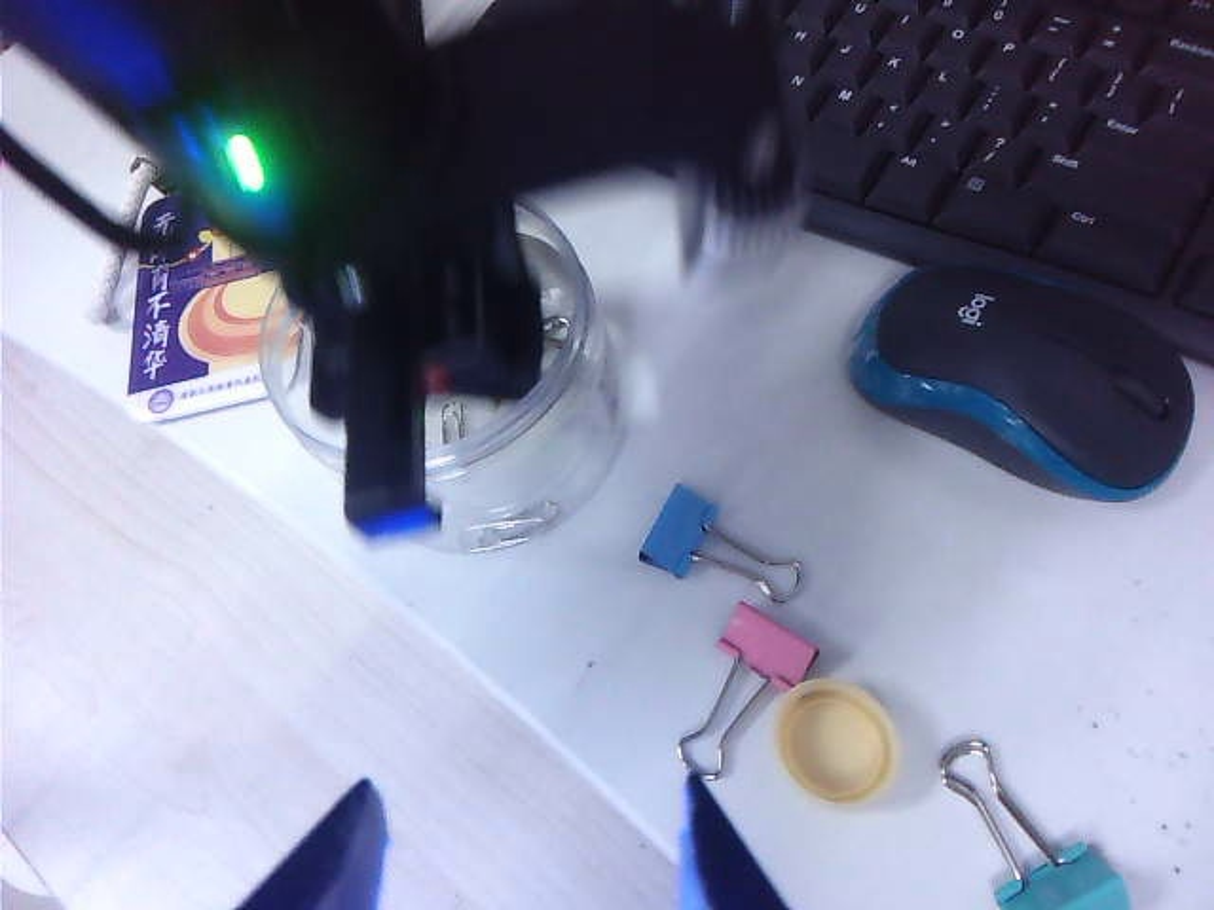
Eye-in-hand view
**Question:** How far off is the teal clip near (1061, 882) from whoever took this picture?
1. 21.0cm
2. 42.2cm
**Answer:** 1.

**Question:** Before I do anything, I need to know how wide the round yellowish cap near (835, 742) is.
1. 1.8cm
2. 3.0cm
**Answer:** 2.

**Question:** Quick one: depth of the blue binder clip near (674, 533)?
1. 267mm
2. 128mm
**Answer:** 1.

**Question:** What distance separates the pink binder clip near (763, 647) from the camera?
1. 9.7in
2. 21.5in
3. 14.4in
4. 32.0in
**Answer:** 1.

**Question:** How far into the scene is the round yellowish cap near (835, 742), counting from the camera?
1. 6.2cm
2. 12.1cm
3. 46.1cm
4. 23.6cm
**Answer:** 4.

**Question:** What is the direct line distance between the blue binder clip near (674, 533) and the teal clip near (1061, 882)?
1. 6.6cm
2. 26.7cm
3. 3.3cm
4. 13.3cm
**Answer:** 4.

